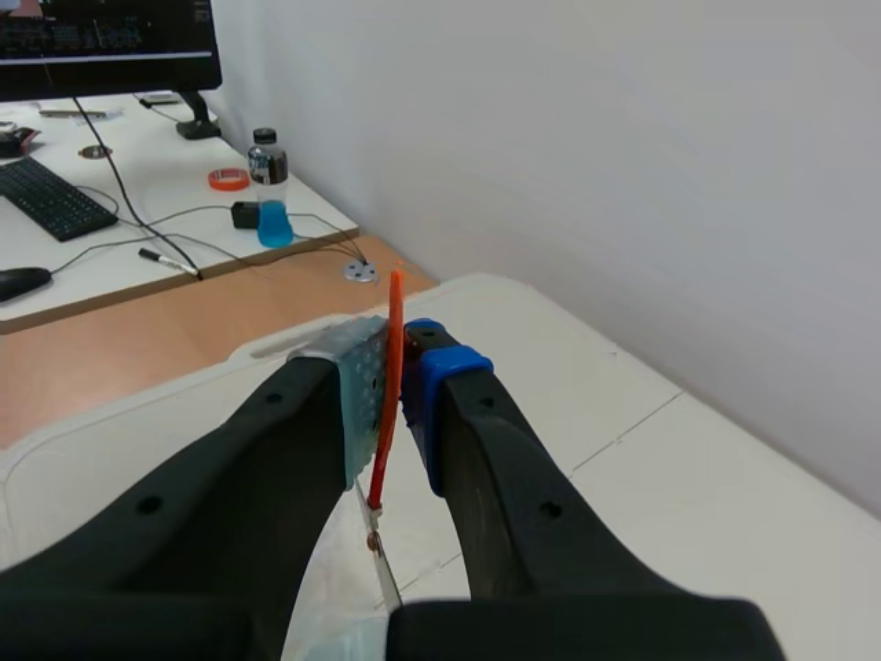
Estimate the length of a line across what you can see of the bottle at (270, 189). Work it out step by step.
True span ~ 22.7 cm
Edge pixels: (265, 128), (275, 247)
Apparent span = sqrt((275 - 265)**2 + (247 - 128)**2) = 119 px
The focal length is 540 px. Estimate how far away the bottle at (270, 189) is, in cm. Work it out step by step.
Distance from the camera = focal length * true span / apparent span = 540 * 22.7 / 119 = 103.0 cm
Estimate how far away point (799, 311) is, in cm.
55.1
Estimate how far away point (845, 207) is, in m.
0.489
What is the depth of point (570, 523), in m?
0.063
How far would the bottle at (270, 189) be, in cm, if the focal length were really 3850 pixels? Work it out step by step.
Distance from the camera = focal length * true span / apparent span = 3850 * 22.7 / 119 = 734.4 cm
